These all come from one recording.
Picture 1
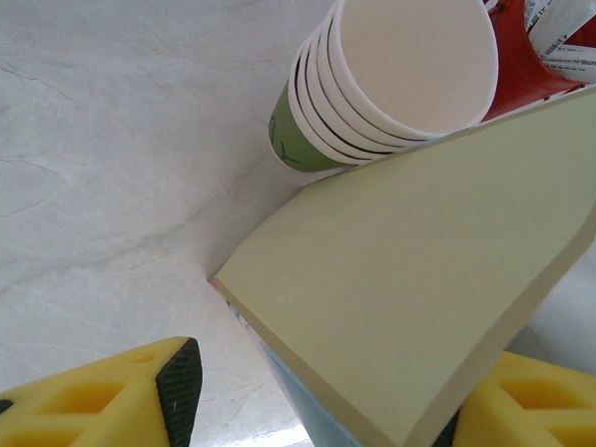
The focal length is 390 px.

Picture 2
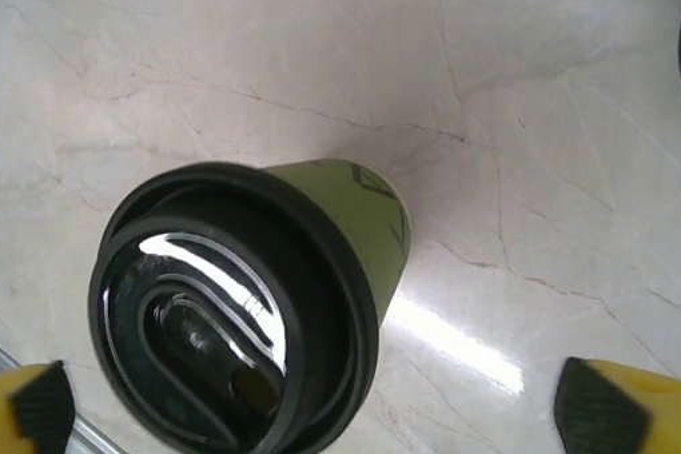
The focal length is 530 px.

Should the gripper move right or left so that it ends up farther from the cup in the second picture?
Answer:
right
